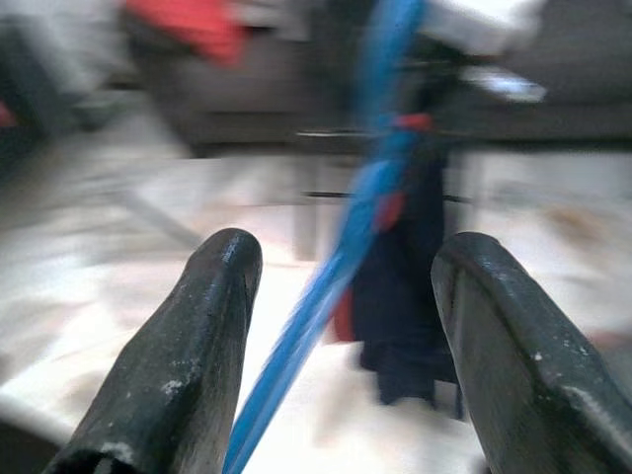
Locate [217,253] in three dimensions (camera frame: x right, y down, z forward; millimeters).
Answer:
(-21, 3, 84)

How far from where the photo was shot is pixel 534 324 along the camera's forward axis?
0.063 meters

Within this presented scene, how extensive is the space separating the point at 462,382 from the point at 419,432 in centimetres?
85.3

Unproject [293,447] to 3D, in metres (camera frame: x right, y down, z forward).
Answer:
(-0.045, 0.434, 0.812)

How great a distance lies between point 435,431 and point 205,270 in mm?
891

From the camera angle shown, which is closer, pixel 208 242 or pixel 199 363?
pixel 199 363

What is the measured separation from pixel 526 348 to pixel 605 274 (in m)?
1.086

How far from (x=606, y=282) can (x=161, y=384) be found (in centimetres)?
111.0

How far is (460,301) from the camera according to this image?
0.273 ft

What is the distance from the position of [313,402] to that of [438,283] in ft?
2.773

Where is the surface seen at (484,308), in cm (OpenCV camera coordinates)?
(3.1, 1.3, 7.4)

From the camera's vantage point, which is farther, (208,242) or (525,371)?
(208,242)

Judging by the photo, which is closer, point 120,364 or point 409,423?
point 120,364

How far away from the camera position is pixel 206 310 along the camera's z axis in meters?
0.065

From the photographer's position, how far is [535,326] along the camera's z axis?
63 mm

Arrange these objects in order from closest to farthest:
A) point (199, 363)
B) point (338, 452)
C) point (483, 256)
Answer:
point (199, 363)
point (483, 256)
point (338, 452)

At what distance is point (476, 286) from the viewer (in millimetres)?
77

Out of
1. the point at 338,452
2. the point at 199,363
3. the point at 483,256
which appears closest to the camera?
the point at 199,363

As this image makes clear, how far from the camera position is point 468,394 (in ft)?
0.263

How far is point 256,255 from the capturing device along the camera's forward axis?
0.324 ft

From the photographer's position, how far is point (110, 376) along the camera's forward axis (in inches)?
2.25

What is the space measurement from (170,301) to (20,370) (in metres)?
1.181

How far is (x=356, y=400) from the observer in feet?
2.841
